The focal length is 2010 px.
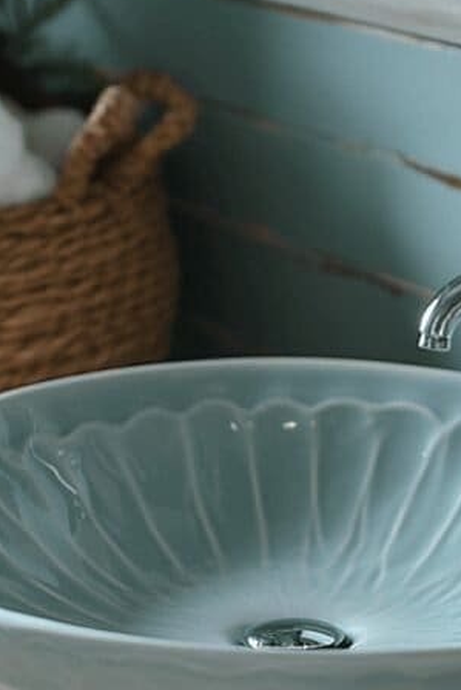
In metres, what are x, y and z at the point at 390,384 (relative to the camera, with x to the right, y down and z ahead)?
(0.09, 0.02, 1.09)

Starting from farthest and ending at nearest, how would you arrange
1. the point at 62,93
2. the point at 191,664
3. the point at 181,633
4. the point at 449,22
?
the point at 62,93 → the point at 449,22 → the point at 181,633 → the point at 191,664

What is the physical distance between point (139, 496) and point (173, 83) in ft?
1.12

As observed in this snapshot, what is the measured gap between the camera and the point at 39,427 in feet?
3.48

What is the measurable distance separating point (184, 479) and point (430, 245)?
256 millimetres

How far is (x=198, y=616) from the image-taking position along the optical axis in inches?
39.2

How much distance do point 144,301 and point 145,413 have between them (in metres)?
0.23

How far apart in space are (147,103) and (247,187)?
0.10m

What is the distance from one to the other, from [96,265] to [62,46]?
34 centimetres

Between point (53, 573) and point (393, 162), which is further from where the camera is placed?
point (393, 162)

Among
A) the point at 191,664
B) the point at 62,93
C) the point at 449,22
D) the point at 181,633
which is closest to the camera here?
the point at 191,664

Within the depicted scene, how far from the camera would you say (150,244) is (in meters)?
1.31

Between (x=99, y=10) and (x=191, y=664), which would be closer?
(x=191, y=664)

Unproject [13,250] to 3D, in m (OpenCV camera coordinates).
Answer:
(-0.13, -0.06, 1.21)

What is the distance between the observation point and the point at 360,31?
1.26 meters

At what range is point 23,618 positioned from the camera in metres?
0.78

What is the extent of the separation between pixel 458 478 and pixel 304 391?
0.33ft

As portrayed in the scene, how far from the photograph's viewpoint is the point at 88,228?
125 centimetres

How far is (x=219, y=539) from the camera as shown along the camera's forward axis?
106 cm

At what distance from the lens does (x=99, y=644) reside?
756 mm

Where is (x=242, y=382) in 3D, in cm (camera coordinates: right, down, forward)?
(1, 2, 110)

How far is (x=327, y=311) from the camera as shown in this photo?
1.34m
